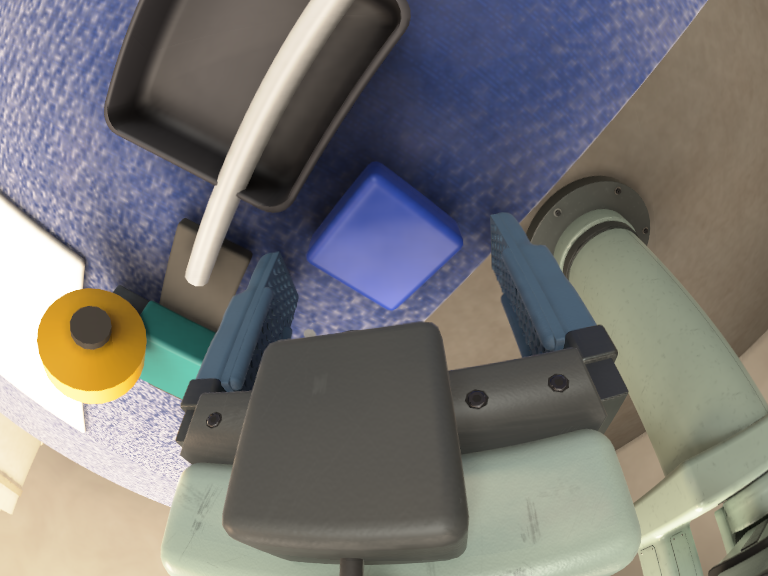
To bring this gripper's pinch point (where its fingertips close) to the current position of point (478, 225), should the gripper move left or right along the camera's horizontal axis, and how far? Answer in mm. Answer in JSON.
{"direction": "right", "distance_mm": 43}

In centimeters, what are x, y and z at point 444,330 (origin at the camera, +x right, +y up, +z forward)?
(22.0, -15.4, 124.6)

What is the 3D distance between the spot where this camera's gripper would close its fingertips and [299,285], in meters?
0.053

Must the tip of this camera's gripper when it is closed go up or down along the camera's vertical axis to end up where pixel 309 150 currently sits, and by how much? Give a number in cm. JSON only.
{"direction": "up", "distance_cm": 4.1}

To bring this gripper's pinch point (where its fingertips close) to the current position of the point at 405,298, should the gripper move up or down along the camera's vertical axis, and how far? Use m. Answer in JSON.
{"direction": "down", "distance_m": 0.019}

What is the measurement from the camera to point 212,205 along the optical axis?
11.9 cm

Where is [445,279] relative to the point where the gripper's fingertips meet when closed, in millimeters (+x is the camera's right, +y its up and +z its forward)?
(30, -9, 20)

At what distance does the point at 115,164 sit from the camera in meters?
0.131

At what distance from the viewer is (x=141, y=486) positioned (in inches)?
18.70

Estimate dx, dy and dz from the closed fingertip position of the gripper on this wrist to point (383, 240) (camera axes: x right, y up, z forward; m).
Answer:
(-0.002, 0.005, -0.020)

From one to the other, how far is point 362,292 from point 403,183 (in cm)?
5.1

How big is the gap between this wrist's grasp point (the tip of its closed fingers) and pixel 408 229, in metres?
0.026

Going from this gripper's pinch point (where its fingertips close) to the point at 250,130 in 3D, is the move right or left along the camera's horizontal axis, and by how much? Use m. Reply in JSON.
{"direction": "left", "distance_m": 0.046}

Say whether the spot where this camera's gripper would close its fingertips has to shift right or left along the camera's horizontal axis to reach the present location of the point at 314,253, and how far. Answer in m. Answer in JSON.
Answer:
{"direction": "left", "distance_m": 0.030}

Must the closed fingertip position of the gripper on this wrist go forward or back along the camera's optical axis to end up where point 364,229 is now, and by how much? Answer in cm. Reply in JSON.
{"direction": "back", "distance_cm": 2.3}

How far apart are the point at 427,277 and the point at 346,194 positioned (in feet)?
0.162

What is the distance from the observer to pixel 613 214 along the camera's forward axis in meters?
0.857

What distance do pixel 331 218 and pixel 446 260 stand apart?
5.1 cm

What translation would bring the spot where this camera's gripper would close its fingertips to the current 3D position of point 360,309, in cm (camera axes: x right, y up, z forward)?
(-1.5, -2.6, 3.2)

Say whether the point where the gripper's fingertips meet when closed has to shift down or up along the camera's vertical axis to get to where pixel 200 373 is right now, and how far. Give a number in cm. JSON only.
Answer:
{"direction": "down", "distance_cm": 4.2}
